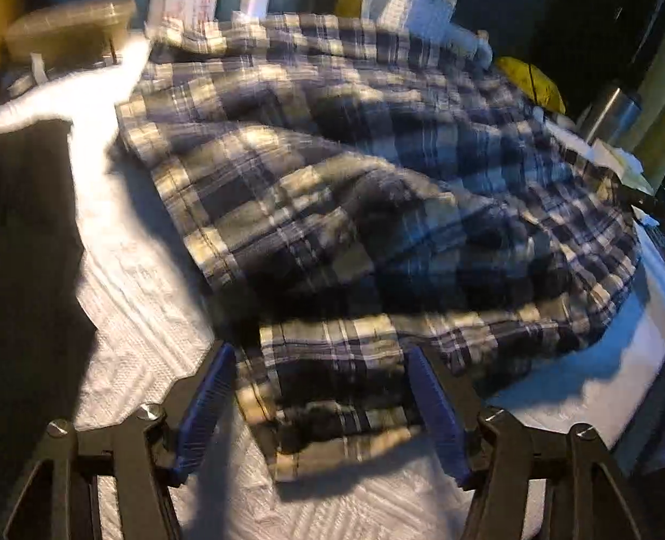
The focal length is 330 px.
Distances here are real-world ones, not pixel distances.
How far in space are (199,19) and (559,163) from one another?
421mm

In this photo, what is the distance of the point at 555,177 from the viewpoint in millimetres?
254

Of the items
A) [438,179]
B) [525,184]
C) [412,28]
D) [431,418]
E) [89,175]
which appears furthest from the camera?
[412,28]

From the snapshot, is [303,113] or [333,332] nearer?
[333,332]

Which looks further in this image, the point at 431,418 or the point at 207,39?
the point at 207,39

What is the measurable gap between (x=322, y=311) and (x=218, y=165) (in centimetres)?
7.7

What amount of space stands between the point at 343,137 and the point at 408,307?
109mm

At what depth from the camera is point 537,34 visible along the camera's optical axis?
20.66 inches

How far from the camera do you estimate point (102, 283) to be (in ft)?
0.379

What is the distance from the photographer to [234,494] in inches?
3.43

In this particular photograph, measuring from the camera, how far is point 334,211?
129 mm

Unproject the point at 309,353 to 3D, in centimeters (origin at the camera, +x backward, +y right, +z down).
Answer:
(-11.1, -0.8, 2.9)

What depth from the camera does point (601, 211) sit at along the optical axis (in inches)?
9.42

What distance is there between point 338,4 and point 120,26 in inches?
11.30

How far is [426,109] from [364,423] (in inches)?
7.64

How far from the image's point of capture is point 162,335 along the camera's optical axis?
0.372ft

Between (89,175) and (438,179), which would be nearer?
(89,175)

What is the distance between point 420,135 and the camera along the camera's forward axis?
201mm

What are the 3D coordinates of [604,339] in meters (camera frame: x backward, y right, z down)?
(-0.186, 0.207, 0.054)

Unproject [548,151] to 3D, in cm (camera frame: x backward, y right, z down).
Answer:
(-27.3, 22.3, -12.0)

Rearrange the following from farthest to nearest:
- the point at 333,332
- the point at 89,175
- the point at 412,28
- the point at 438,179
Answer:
the point at 412,28
the point at 438,179
the point at 89,175
the point at 333,332

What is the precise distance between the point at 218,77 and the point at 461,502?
265 mm

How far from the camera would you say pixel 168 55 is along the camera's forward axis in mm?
232
